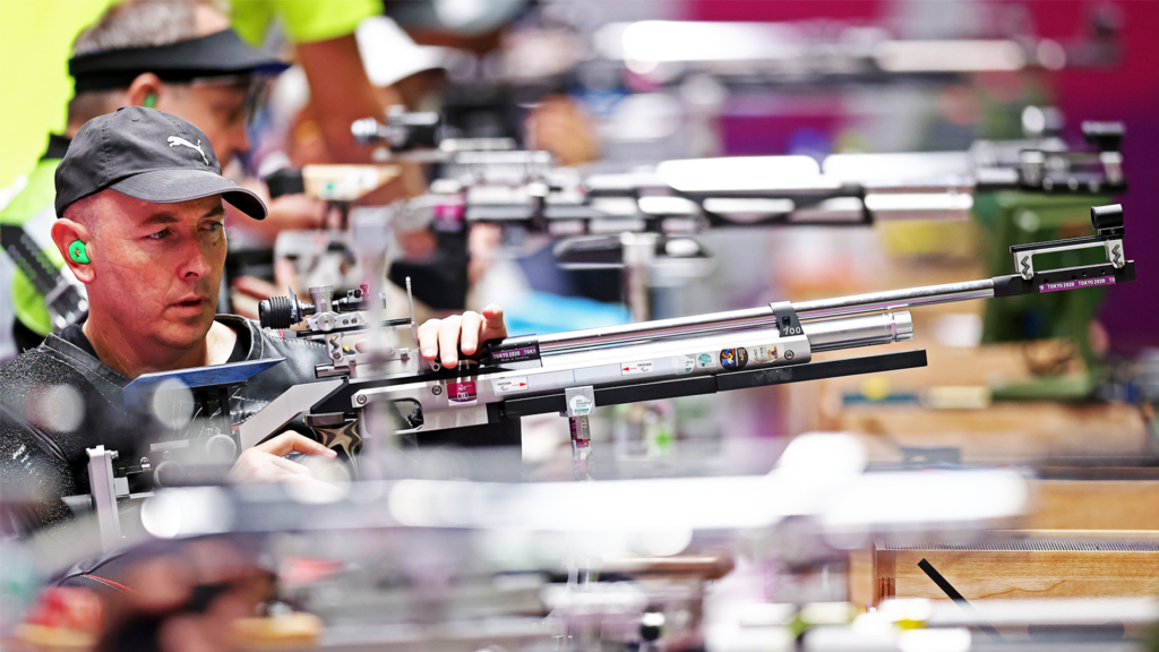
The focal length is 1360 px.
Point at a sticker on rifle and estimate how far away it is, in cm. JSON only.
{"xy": [1076, 284], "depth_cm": 136.2}
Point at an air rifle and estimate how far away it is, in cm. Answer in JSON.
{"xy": [638, 351], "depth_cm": 134.3}
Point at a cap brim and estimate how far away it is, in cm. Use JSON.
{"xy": [189, 189], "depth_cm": 133.8}
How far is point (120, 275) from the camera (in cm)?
136.2
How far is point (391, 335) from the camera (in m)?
1.358
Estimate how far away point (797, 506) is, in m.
0.986
